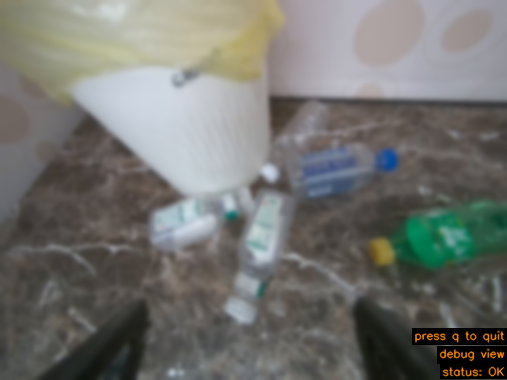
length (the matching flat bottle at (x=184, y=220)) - 6.2 in
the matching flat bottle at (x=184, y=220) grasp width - 2.6 in
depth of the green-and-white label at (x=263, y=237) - 11.0 in
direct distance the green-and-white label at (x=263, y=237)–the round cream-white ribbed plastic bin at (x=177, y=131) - 6.3 in
